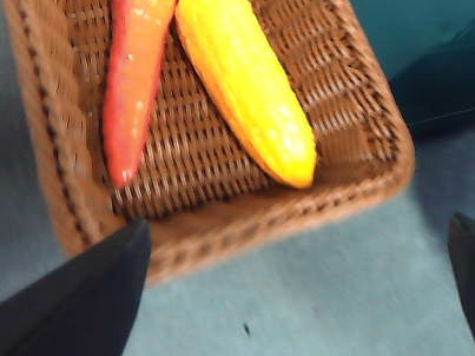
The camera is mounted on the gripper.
is the gripper right of the orange-yellow cob Yes
Give me the depth of the orange-yellow cob. 12.1 in or so.
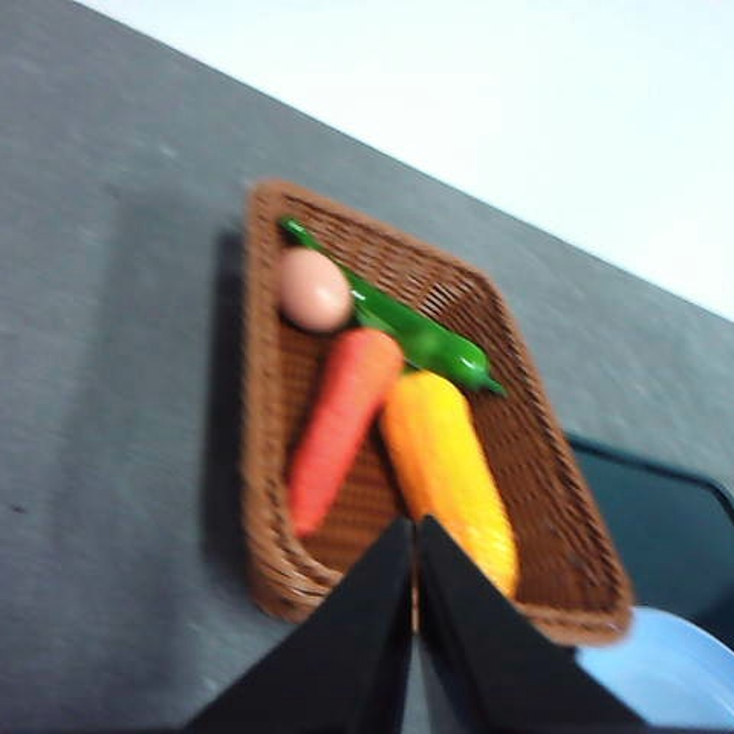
is the gripper right of the orange-yellow corn No
Give me the depth of the orange-red carrot. 13.7 in or so.
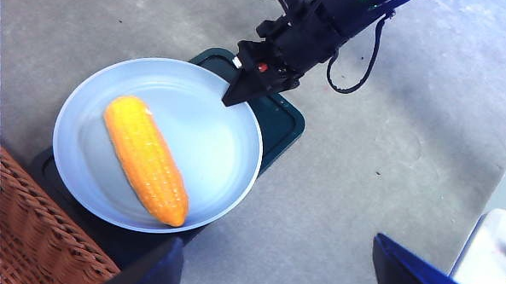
is the gripper right of the plate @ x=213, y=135 Yes
Give me the depth of the basket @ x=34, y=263. 13.2 in or so.
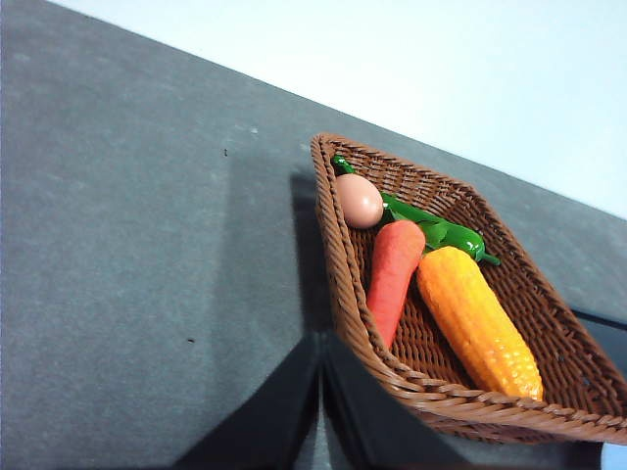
is the gripper right of the corn @ x=480, y=323 No
Give me the depth of the brown wicker basket @ x=338, y=265. 10.5 in or so.
